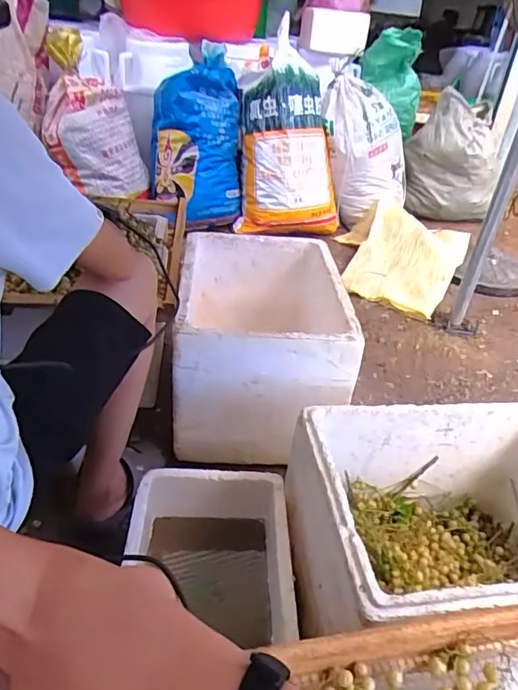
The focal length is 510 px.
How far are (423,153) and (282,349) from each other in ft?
5.315

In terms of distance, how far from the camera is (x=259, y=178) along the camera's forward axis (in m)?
1.981

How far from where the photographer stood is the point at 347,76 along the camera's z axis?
2.081 metres

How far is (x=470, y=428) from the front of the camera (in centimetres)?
90.2

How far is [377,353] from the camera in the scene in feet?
4.918

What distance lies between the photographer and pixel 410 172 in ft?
7.449

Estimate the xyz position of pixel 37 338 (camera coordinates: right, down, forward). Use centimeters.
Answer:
(-33.7, -1.0, 77.6)

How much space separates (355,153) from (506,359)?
1.019m

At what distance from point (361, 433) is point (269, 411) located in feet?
0.750

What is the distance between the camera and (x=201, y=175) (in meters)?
1.934

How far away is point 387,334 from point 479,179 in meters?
1.044

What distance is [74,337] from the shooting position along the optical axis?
78.2 cm

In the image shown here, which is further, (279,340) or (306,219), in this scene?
(306,219)

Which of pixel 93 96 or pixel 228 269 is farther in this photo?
pixel 93 96

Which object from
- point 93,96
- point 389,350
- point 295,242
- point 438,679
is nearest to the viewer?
point 438,679

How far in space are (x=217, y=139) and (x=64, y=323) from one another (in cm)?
134.7

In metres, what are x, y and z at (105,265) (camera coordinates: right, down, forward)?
(-0.225, -0.117, 0.746)

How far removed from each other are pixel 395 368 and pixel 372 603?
36.69 inches

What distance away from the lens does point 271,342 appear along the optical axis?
94.8 cm

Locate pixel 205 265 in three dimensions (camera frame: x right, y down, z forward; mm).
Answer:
(-141, -206, 1332)

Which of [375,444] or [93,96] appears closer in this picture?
[375,444]

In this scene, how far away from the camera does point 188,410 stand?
1012 millimetres

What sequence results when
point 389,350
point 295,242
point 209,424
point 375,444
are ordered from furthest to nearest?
point 389,350
point 295,242
point 209,424
point 375,444
